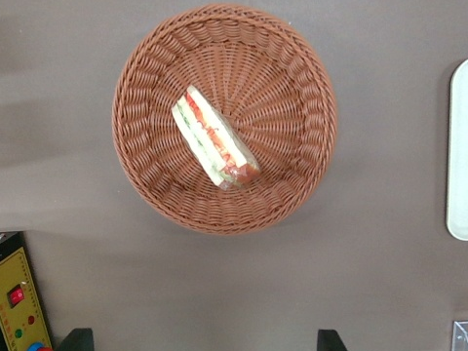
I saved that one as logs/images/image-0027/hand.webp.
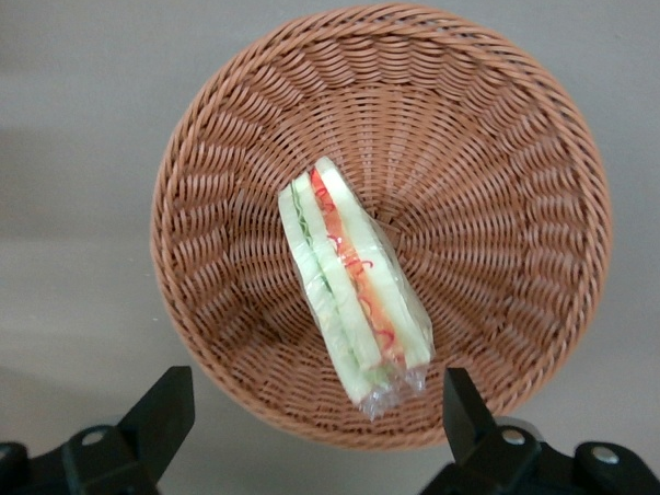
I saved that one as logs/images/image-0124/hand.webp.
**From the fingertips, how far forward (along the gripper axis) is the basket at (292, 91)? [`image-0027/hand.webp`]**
0.381 m

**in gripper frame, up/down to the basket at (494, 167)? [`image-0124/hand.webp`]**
up: 0.079 m

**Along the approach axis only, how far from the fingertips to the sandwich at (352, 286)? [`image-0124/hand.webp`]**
0.075 m

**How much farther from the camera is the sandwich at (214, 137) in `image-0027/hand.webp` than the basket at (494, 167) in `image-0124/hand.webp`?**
0.162 m

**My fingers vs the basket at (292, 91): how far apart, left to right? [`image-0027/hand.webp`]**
right: 0.091 m

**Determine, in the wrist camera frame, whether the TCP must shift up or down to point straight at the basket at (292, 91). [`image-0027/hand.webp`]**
up

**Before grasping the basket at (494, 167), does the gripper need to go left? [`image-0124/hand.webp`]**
no

